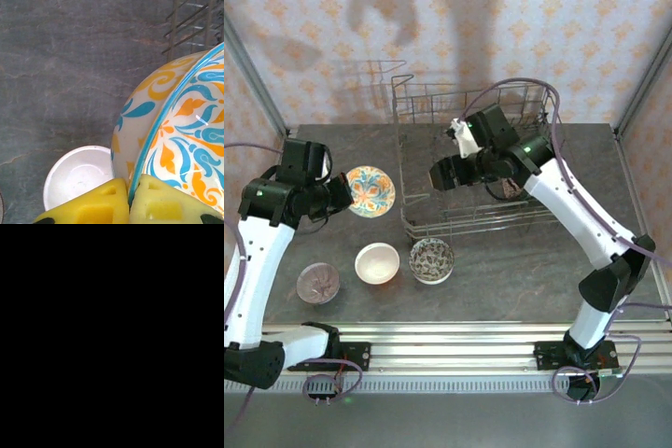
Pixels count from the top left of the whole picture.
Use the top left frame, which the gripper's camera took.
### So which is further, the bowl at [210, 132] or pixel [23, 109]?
Of the bowl at [210, 132] and pixel [23, 109], the one with the larger depth is pixel [23, 109].

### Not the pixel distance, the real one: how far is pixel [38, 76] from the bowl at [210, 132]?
In the real scene, pixel [38, 76] and the bowl at [210, 132] are separated by 27.2 cm, point to point.

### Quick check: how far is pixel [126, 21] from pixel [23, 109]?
Between pixel [126, 21] and pixel [23, 109], the distance is 22.0 cm.

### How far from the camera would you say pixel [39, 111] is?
Pixel [39, 111] has a depth from the camera of 35.2 cm.

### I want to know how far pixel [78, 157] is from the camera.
From the viewpoint of this photo, pixel [78, 157] is 33.3 cm away.

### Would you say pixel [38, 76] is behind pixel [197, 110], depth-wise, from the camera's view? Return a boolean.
True

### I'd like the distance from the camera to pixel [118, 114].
In this image, the depth of pixel [118, 114] is roughly 38.2 cm.

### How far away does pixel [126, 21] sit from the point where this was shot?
Relative to the camera, pixel [126, 21] sits at a depth of 39.1 cm.

